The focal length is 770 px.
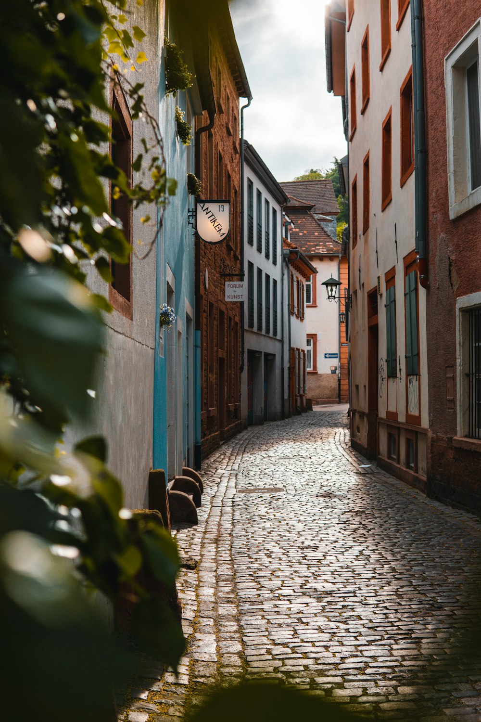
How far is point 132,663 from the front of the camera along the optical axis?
29cm

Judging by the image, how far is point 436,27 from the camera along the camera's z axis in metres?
9.08

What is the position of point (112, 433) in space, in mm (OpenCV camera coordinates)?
(-701, 400, 4254)

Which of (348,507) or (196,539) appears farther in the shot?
(348,507)

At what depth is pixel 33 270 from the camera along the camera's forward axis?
0.28 m

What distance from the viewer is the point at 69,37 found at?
37 centimetres

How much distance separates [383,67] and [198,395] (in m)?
6.23

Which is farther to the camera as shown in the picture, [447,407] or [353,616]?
[447,407]

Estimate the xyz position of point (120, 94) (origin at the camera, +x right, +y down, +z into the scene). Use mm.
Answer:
(-690, -1528, 4438)

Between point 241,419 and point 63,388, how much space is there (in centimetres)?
2303

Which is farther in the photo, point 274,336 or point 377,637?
point 274,336

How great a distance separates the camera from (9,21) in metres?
0.31

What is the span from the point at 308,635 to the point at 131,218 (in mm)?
2931

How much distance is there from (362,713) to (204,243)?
14.2 meters

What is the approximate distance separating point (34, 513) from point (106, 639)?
0.05m

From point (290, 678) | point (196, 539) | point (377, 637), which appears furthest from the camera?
point (196, 539)

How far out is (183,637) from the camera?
0.33m

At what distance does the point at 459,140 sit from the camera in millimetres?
8555

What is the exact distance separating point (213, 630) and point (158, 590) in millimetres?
4235

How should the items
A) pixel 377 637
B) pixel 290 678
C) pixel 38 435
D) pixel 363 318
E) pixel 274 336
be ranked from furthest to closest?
pixel 274 336 > pixel 363 318 > pixel 377 637 > pixel 290 678 > pixel 38 435

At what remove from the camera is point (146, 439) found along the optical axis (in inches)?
256

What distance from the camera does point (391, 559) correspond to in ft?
19.8

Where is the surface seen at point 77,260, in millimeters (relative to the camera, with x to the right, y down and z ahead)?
(-122, -75, 578)
